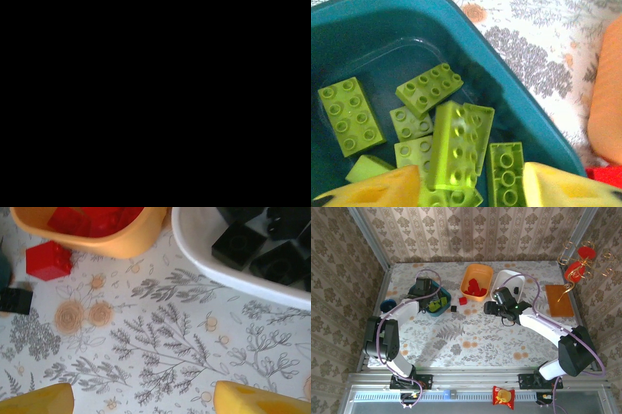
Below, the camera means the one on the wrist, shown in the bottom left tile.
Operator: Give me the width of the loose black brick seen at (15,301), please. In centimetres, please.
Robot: Maybe 4 cm.
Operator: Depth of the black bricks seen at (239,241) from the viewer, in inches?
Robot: Around 7 in.
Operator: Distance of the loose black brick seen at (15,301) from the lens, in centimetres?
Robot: About 25 cm from the camera.
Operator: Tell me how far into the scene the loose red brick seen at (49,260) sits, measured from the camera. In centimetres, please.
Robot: About 23 cm.
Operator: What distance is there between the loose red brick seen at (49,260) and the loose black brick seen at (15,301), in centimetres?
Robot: Around 7 cm.
